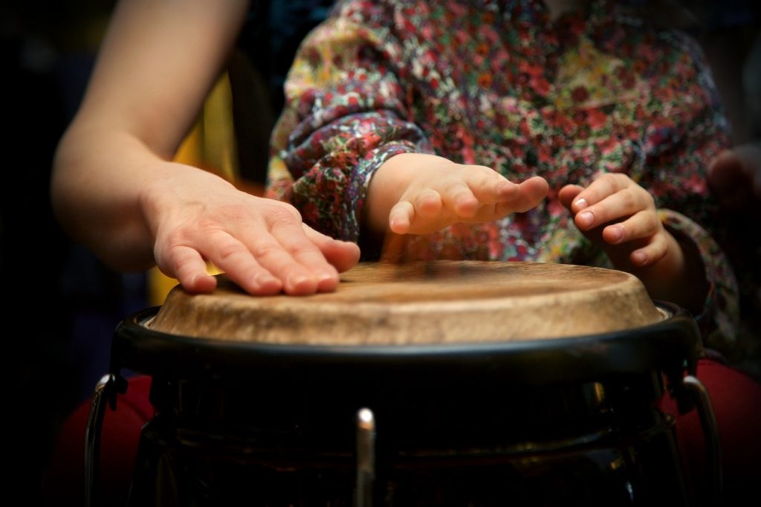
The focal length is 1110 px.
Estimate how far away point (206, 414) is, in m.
0.639
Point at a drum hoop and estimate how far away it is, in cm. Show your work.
Location: (416, 360)
Opposite edges: (115, 356), (699, 352)
Span in the image = sqrt((699 - 115)^2 + (356 - 352)^2) = 584 px
Real span ≈ 31.4 cm
Distance from the camera = focal length * real span / span in the image = 1110 * 31.4 / 584 = 59.7 cm
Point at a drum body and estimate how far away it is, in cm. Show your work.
Location: (418, 418)
Opposite edges: (149, 422), (669, 418)
Span in the image = sqrt((669 - 149)^2 + (422 - 418)^2) = 520 px
Real span ≈ 28.6 cm
Distance from the camera = focal length * real span / span in the image = 1110 * 28.6 / 520 = 61.0 cm
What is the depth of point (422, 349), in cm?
57.8
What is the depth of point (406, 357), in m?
0.577
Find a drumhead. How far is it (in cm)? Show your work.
Location: (417, 357)
Opposite edges: (116, 340), (695, 325)
Span in the image = sqrt((695 - 116)^2 + (340 - 325)^2) = 579 px
Real span ≈ 31.8 cm
Distance from the camera = focal length * real span / span in the image = 1110 * 31.8 / 579 = 61.0 cm
